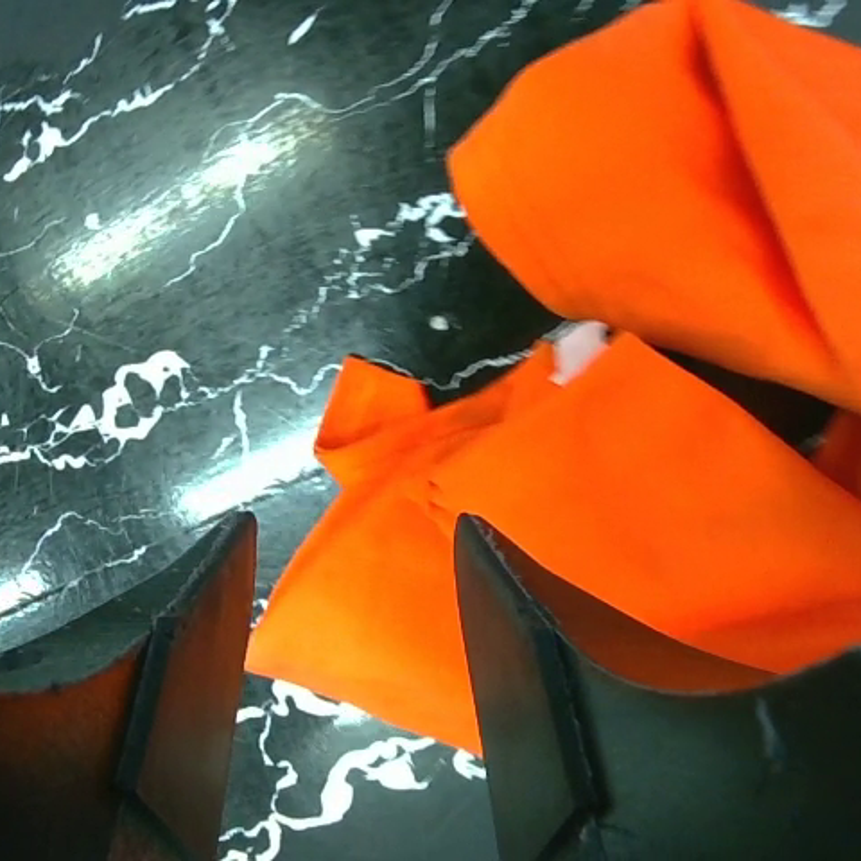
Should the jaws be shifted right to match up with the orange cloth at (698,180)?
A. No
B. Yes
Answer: B
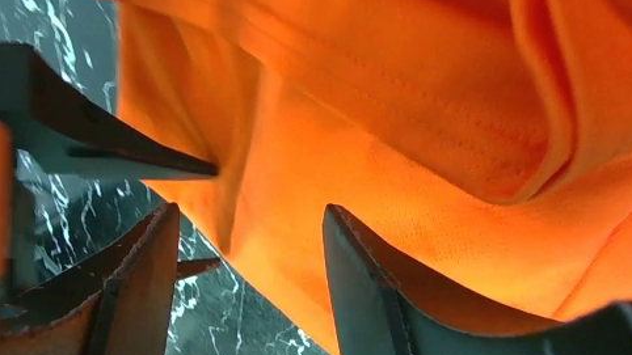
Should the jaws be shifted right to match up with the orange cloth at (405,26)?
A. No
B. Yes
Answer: B
